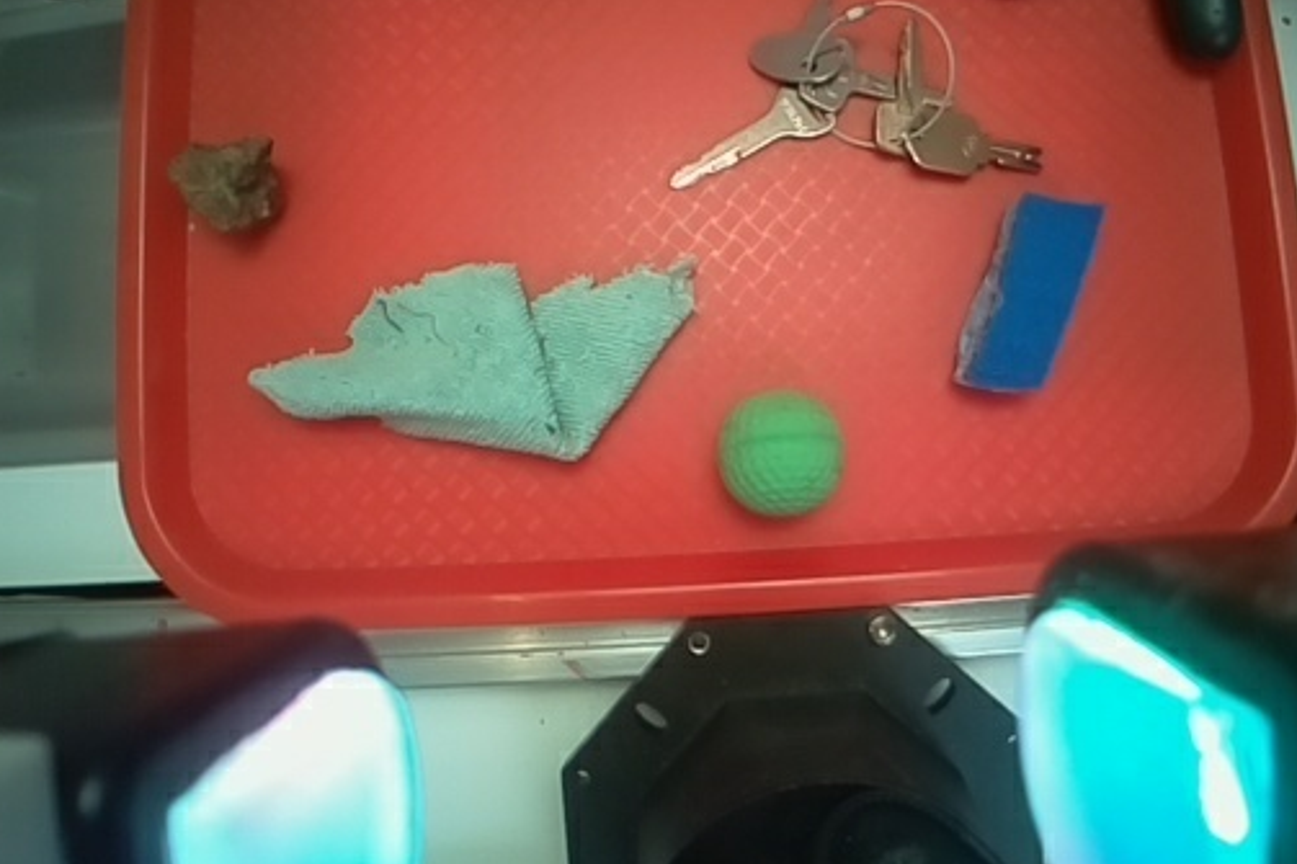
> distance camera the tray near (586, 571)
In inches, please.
11.2 in
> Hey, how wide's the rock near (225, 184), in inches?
1.2 in
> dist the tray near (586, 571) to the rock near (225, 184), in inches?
6.9 in
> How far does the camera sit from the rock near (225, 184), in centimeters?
27.2 cm
